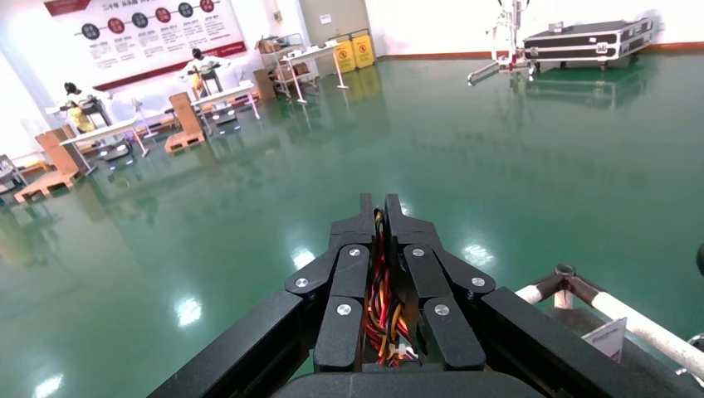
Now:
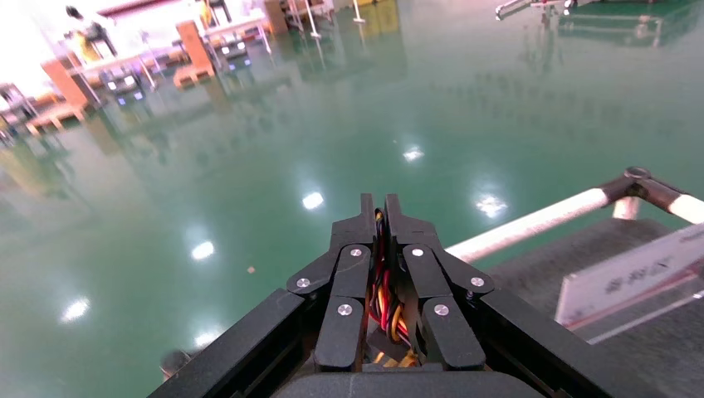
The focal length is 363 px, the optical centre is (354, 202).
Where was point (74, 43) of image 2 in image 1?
[69, 115]
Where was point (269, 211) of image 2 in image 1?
[255, 277]
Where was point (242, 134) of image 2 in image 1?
[230, 198]
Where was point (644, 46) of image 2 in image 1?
[603, 107]
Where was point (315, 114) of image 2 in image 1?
[302, 177]
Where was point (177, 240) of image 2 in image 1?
[162, 310]
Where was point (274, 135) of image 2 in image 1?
[261, 199]
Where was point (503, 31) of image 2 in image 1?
[476, 95]
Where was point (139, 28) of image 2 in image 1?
[133, 99]
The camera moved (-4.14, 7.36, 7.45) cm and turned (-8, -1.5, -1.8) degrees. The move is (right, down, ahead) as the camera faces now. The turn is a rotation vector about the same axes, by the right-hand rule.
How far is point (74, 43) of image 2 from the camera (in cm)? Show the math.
Same point in image 1: (69, 115)
Lens distortion: small
With the camera's turn undone = (69, 115) rotated by (8, 1.5, 1.8) degrees = (75, 52)
Parallax in y = 52 − 43 = 9 px, too small to triangulate
Depth by eye ≈ 443.8 cm
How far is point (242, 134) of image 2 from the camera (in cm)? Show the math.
Same point in image 1: (230, 198)
Lens distortion: small
With the camera's turn undone = (230, 198) rotated by (8, 1.5, 1.8) degrees = (240, 143)
Parallax in y = 143 − 134 = 9 px, too small to triangulate
Depth by eye ≈ 326.5 cm
